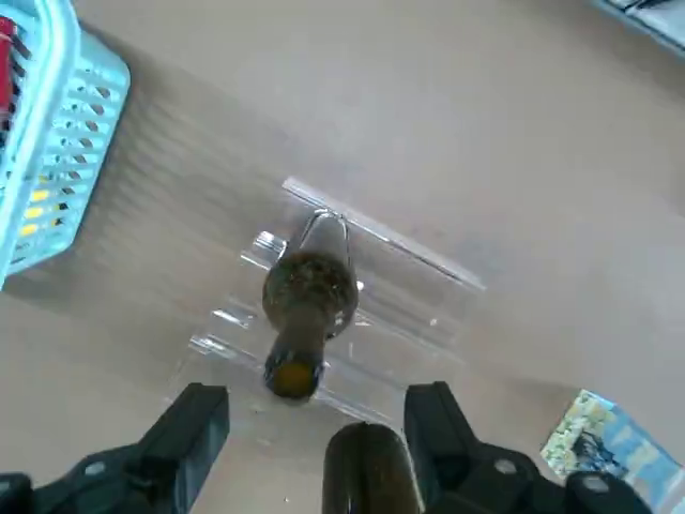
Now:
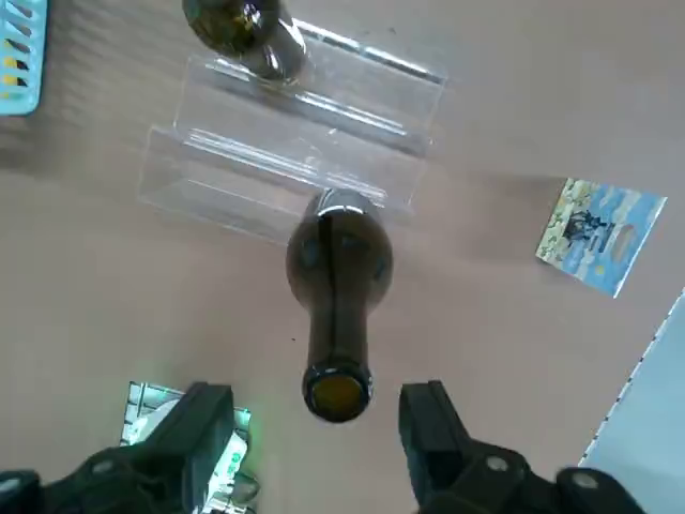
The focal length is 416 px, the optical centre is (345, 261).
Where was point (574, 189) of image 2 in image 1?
[587, 403]
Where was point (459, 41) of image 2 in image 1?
[499, 252]
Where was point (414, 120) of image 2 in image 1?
[444, 316]
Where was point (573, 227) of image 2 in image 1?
[582, 447]
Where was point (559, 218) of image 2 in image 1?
[568, 428]
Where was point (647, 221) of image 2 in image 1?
[662, 486]
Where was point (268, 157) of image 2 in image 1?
hidden
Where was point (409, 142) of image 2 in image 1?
[435, 333]
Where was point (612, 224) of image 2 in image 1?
[625, 468]
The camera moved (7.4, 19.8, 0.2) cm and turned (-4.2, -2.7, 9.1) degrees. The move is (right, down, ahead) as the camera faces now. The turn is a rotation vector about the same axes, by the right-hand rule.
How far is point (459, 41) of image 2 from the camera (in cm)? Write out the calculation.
Match in image 1: (499, 252)
Lens distortion: small
Without the rotation = (499, 252) rotated by (4.2, 2.7, -9.1) degrees = (517, 195)
Shift in y = 195 − 41 = 154 px
Pixels from centre = 195 − 261 = -66 px
Depth = (focal length × move down − pixels from centre × move ahead) / shift = (416 × 19.8 − (-66) × 0.2) / 154 = (8236.8 − (-13.2)) / 154 = 8250 / 154 = 53.6 cm
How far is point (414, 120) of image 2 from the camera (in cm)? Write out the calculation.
Match in image 1: (444, 316)
Lens distortion: small
Without the rotation = (444, 316) rotated by (4.2, 2.7, -9.1) degrees = (469, 268)
Shift in y = 268 − 120 = 148 px
Pixels from centre = 268 − 261 = 7 px
Depth = (focal length × move down − pixels from centre × move ahead) / shift = (416 × 19.8 − 7 × 0.2) / 148 = (8236.8 − 1.4) / 148 = 8235.4 / 148 = 55.6 cm
